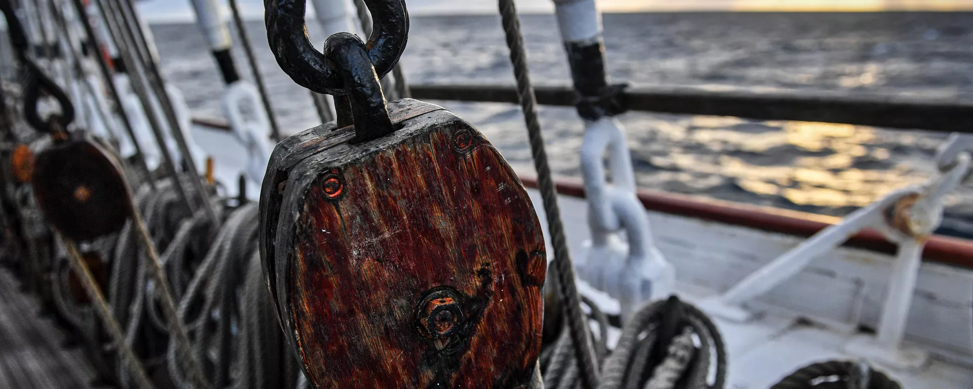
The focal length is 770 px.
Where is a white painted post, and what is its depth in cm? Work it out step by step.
Pixel: (900, 294)
Opposite edges: (887, 348), (913, 239)
Apparent span = √((913 - 887)² + (348 - 239)²) = 112 px
True span ≈ 28.2 cm
Distance = focal length × true span / apparent span = 770 × 28.2 / 112 = 193.9 cm
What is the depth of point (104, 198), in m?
1.375
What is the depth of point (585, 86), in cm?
156.5
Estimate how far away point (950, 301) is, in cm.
197.9
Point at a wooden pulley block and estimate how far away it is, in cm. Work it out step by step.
Pixel: (81, 188)
Opposite edges: (51, 141), (109, 232)
Apparent span = √((109 - 51)² + (232 - 141)²) = 108 px
True span ≈ 19.2 cm
Distance = focal length × true span / apparent span = 770 × 19.2 / 108 = 136.9 cm
